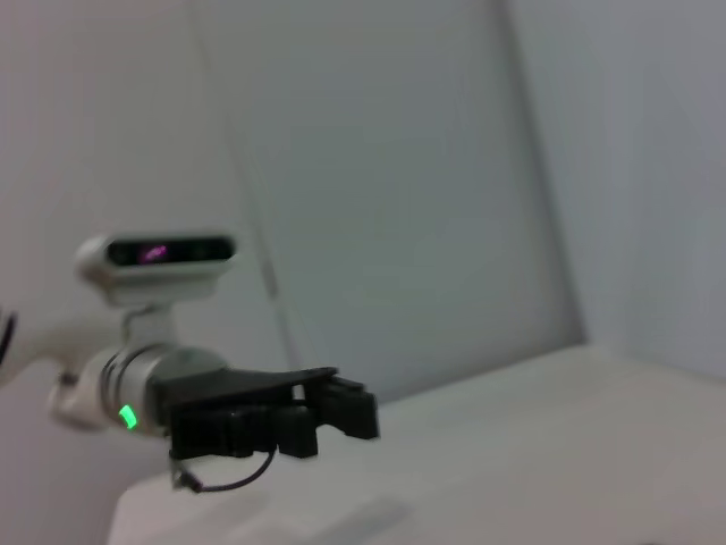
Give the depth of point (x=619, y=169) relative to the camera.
About 715 millimetres.
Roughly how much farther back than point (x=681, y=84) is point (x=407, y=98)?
About 166 millimetres.
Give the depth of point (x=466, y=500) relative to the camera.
About 561 millimetres.
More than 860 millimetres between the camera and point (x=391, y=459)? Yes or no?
No.
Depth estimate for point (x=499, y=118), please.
About 816 millimetres.
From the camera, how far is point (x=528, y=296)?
About 859 millimetres.
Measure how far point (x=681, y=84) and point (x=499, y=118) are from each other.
About 230 millimetres.
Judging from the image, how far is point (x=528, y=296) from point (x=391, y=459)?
About 300 millimetres.
